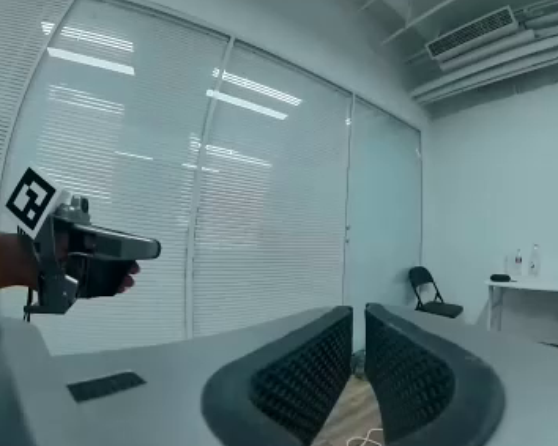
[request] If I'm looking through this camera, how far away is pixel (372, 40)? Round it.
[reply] approximately 2.0 metres
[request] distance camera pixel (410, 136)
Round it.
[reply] approximately 2.3 metres
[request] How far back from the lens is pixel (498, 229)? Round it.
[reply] approximately 1.7 metres
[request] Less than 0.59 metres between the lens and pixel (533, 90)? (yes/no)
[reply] no
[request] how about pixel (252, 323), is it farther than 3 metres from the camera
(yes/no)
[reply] no
